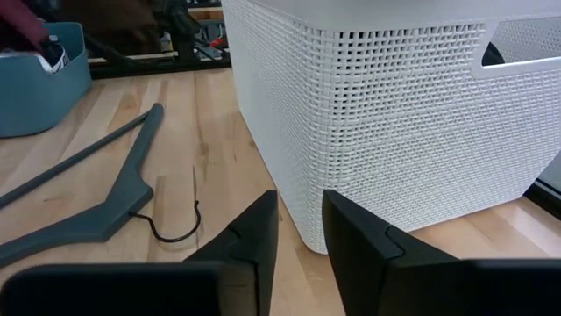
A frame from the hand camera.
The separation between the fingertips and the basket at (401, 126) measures 11.0 centimeters.
